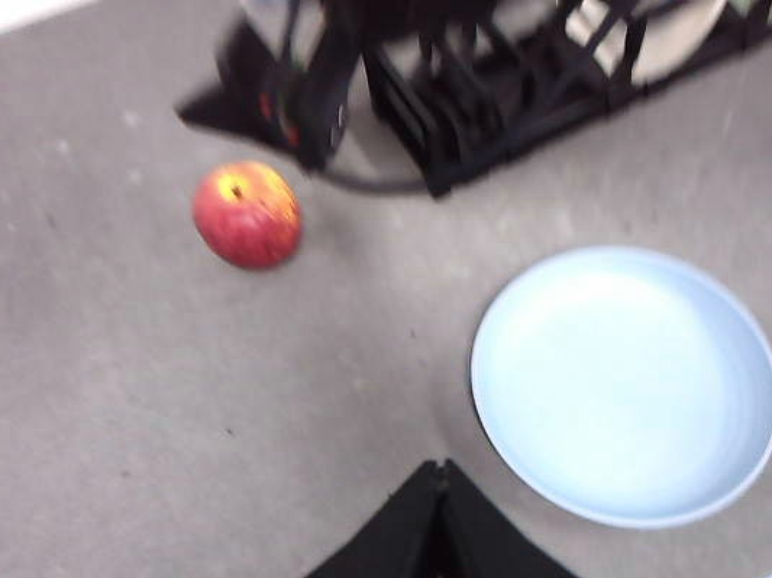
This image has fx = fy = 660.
Question: If each were laid down on its own shelf, which would need the shorter shelf, the apple or the blue plate at x=627, y=384?
Answer: The apple

Question: In normalised coordinates running from -1 at the left edge to +1 at the right edge, is the blue plate at x=627, y=384's horizontal coordinate positive or negative?
Answer: Positive

Question: Compared with the blue plate at x=627, y=384, is the apple the object that calls for a wider grip from the robot hand?
Answer: No

Question: Compared with the spot now at the image centre, does the blue plate at x=627, y=384 slip out of the picture later or earlier when the camera turns left?
Answer: Earlier

Question: Pushing the apple leftward: does that bring it nearer the image centre?
Answer: No

